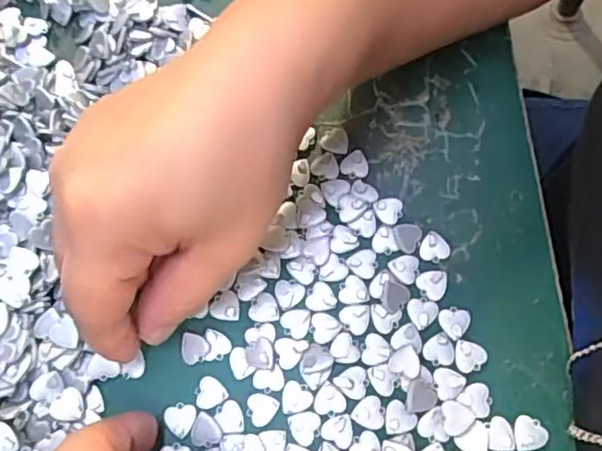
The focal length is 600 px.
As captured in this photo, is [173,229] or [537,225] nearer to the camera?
[173,229]

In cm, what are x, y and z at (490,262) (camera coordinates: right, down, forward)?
(7.7, 1.5, 24.5)

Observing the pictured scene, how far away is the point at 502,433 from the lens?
223 millimetres

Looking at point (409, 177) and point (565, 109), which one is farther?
point (565, 109)

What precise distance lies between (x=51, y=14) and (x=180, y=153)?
0.166 m

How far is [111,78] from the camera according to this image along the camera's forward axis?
0.277m

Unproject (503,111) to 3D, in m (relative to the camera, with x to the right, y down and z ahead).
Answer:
(0.090, -0.051, 0.268)

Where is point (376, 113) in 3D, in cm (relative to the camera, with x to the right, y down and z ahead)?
(3.4, -5.0, 27.0)

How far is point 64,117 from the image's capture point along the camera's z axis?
264 mm

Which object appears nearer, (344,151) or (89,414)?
(89,414)

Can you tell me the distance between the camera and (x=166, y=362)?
23.8cm

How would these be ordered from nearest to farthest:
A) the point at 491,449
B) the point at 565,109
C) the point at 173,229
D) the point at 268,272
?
the point at 173,229, the point at 491,449, the point at 268,272, the point at 565,109

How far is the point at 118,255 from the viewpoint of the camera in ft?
0.589

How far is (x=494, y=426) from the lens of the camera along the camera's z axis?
0.734 ft

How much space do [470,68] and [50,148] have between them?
0.188 m

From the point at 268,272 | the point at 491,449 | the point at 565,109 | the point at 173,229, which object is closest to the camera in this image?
the point at 173,229

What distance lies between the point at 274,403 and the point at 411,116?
136mm

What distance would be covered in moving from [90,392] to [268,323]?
0.074 metres

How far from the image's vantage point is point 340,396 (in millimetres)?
230

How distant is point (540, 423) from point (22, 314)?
20.1 centimetres

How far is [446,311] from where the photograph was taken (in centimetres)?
23.8

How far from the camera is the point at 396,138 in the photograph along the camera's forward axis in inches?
10.45

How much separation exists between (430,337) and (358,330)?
0.092ft
